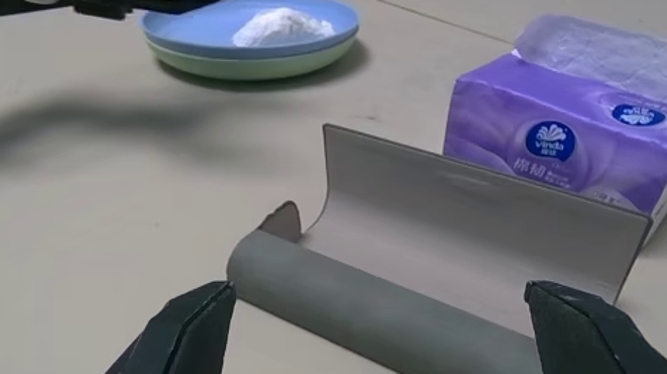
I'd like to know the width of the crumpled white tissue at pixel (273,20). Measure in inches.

Roughly 1.2 in

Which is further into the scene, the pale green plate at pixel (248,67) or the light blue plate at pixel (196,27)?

The light blue plate

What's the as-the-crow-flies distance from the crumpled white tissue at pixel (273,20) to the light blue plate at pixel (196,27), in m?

Roughly 0.133 m

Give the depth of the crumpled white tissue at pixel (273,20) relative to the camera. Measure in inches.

Roughly 17.4 in

